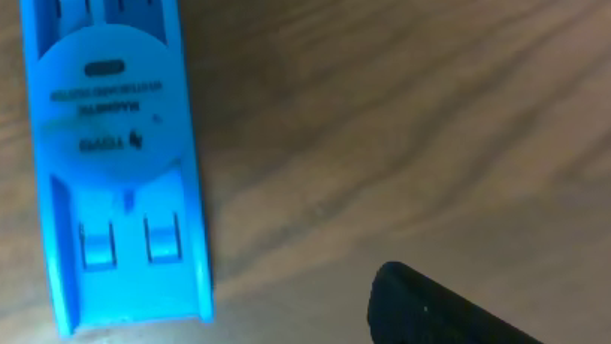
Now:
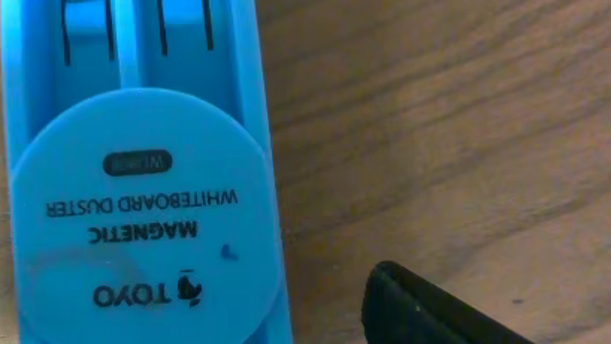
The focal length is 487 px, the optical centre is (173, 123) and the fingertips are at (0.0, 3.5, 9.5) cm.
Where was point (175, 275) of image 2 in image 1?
[127, 131]
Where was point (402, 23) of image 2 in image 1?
out of view
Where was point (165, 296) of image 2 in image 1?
[121, 143]
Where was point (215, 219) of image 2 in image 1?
[150, 99]
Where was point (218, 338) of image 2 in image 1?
[153, 165]
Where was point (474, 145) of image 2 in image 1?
[319, 66]
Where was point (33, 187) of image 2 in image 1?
[43, 84]
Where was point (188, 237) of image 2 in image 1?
[134, 110]
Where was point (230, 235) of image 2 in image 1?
[158, 108]
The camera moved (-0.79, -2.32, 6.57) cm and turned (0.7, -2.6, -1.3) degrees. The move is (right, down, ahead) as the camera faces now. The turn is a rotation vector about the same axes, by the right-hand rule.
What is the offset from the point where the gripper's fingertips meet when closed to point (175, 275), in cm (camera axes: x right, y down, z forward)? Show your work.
Match in image 1: (127, 131)
Lens distortion: small
Corrected for the turn = (127, 131) rotated by (-0.7, 2.6, 1.3) degrees = (149, 136)
Parallax in y = 136 − 275 = -139 px
Pixels from centre = 136 − 123 = 13 px
Depth = (focal length × move down − pixels from centre × move ahead) ÷ parallax = (487 × (-2.32) − 13 × 6.57) ÷ (-139) = (-1129.84 − 85.41) ÷ (-139) = -1215.25 ÷ (-139) = 8.7 cm
Right of the camera = (x − centre x) × depth ÷ focal length = (175 − 173) × 8.7 ÷ 487 = 0.0 cm
Down from the camera = (y − centre y) × depth ÷ focal length = (275 − 123) × 8.7 ÷ 487 = 2.7 cm
Offset = (right, down, depth) − fingertips = (0.0, 2.7, 8.7) − (0.0, 3.5, 9.5) = (0.0, -0.8, -0.8) cm
Would the fingertips close on that exact spot? yes
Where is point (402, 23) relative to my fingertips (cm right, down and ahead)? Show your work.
Match in image 1: out of view, so can't triangulate
Estimated depth ≈ 11.9 cm
Right of the camera = (x − centre x) × depth ÷ focal length = (402 − 173) × 11.9 ÷ 487 = 5.6 cm
Down from the camera = (y − centre y) × depth ÷ focal length = (23 − 123) × 11.9 ÷ 487 = -2.4 cm
Offset = (right, down, depth) − fingertips = (5.6, -2.4, 11.9) − (0.0, 3.5, 9.5) = (5.6, -5.9, 2.4) cm
Would the fingertips close on that exact spot? no
